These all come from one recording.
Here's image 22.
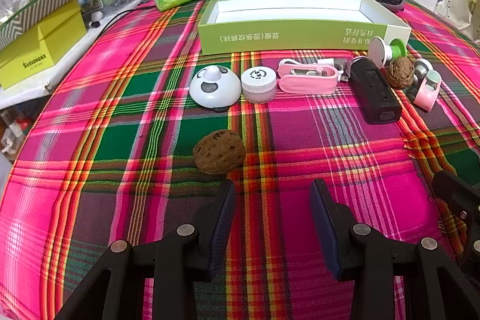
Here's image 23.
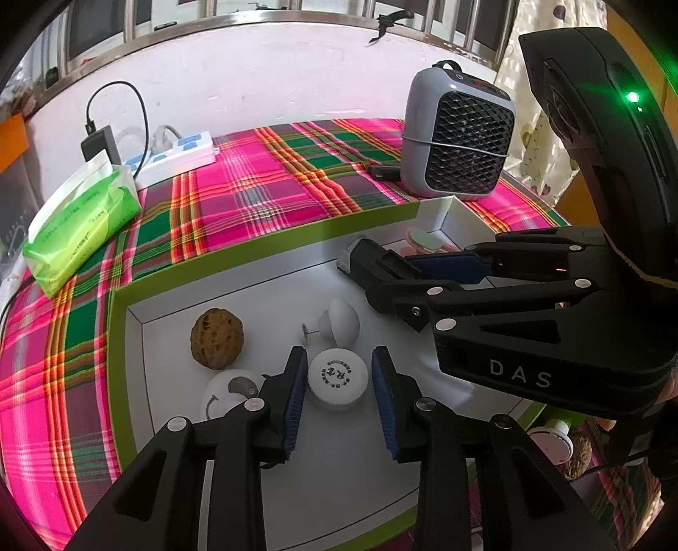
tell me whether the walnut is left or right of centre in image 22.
right

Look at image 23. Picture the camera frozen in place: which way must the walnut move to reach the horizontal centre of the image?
right

